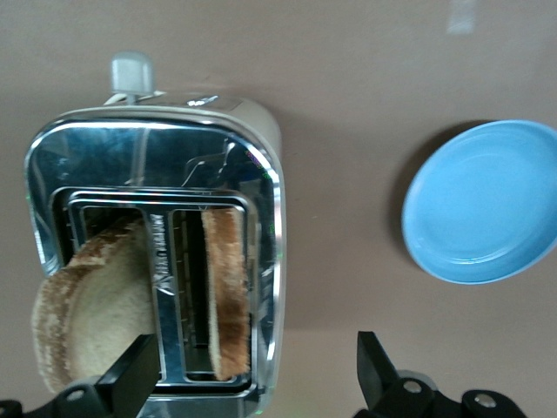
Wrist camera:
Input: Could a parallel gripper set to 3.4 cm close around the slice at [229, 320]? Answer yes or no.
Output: yes
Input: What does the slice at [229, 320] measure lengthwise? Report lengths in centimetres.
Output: 10.4 cm
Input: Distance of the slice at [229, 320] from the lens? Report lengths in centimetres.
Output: 19.8 cm
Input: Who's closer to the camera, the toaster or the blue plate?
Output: the toaster
